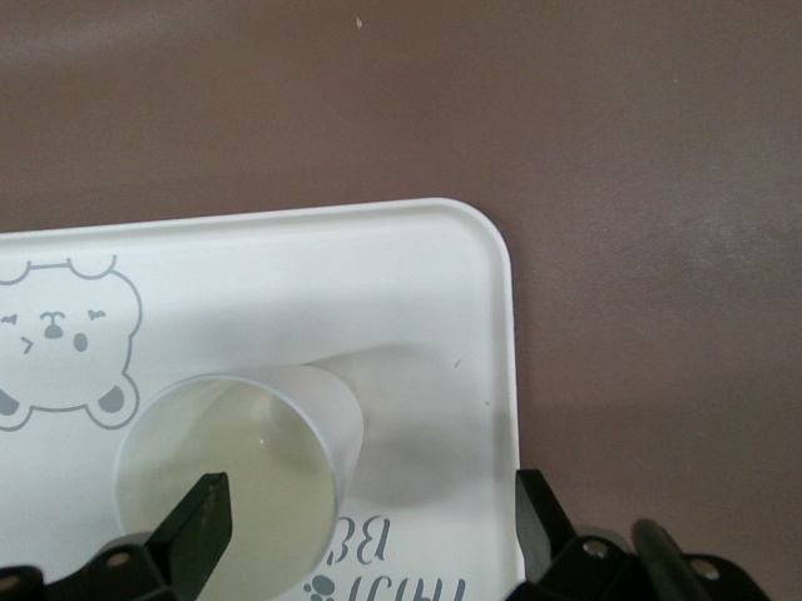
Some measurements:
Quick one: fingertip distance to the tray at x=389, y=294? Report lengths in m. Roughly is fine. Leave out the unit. 0.09
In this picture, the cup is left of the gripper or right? left
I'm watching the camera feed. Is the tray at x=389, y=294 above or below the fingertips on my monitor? above
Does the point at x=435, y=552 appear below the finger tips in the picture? yes
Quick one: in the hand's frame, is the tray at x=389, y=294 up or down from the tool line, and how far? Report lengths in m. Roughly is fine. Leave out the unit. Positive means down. -0.06
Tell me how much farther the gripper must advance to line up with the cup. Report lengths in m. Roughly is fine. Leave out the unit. 0.07
